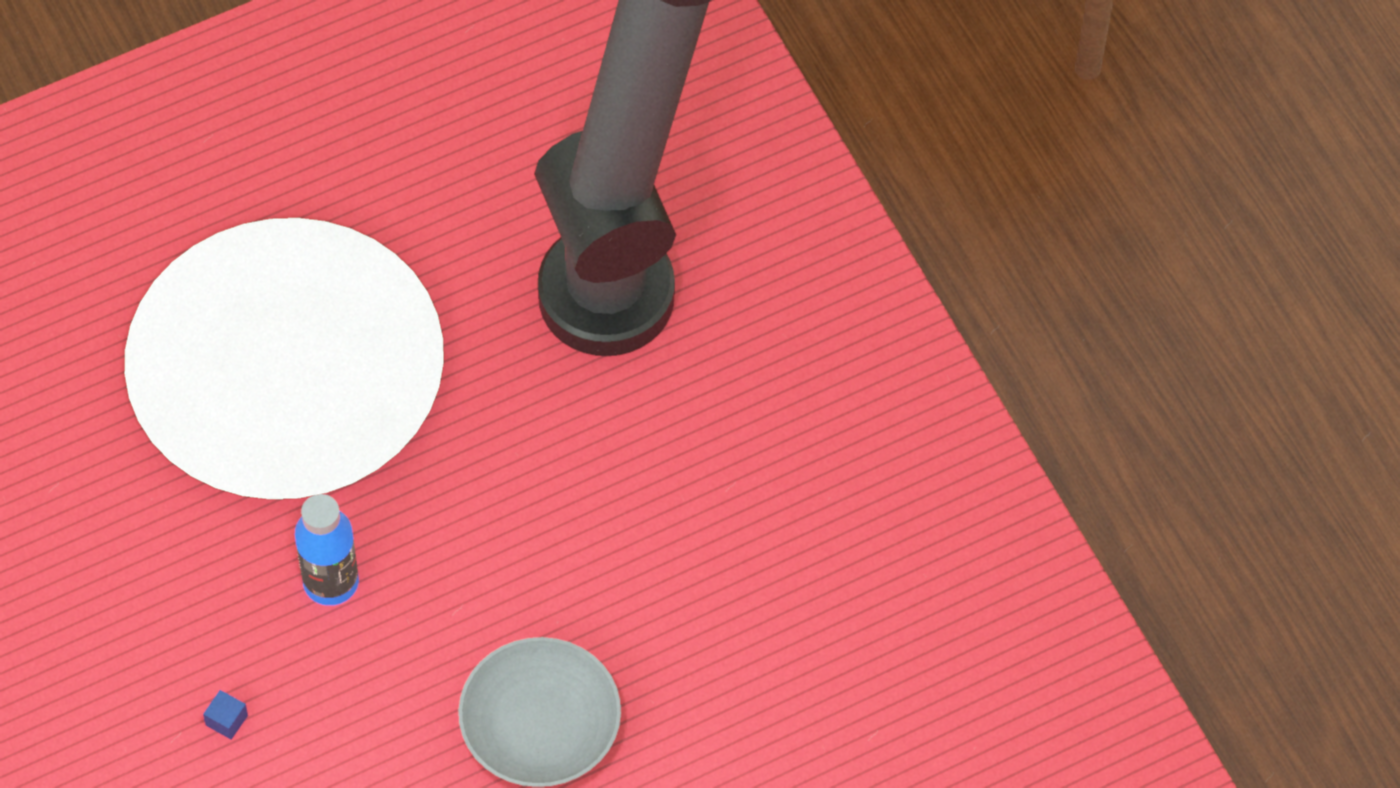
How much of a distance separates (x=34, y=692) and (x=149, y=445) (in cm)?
24.0

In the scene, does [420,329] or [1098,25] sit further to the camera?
[1098,25]

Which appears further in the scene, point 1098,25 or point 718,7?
point 1098,25

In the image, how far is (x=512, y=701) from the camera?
136.79 inches

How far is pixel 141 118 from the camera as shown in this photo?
3732 mm

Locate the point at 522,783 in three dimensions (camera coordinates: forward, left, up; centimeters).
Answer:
(341.5, 14.2, -31.3)

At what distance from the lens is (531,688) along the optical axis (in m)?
3.48

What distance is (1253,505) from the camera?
434.9cm

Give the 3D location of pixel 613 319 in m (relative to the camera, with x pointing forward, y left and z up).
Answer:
(3.605, 0.073, 0.063)

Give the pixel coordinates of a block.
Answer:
(225, 714)

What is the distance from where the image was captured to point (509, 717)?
11.378 ft

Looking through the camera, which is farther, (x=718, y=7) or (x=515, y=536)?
(x=718, y=7)

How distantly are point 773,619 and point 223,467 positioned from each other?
18.82 inches

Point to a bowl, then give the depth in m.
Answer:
(539,711), 3.471 m

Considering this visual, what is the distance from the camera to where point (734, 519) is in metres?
3.56

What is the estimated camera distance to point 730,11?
12.435 ft

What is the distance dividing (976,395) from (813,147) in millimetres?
279

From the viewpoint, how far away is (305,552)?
135.33 inches

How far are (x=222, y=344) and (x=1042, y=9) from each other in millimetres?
1322
